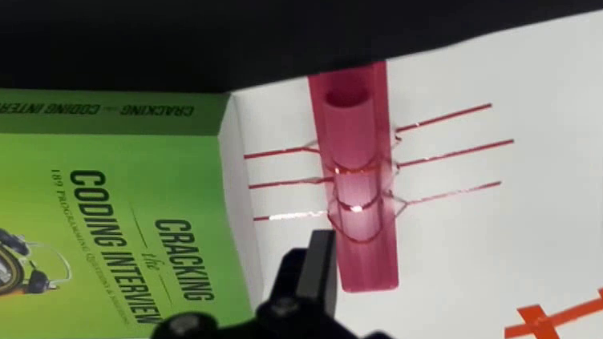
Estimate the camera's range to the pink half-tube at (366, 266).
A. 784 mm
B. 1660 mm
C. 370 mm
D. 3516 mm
C
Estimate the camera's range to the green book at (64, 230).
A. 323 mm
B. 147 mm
A
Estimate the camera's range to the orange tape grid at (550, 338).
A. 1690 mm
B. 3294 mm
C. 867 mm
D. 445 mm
D
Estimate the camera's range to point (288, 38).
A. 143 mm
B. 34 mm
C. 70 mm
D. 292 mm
D
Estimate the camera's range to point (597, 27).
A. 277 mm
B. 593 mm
A
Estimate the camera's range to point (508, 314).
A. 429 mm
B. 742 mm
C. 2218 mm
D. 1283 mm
A
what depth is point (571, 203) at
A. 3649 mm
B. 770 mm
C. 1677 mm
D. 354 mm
D
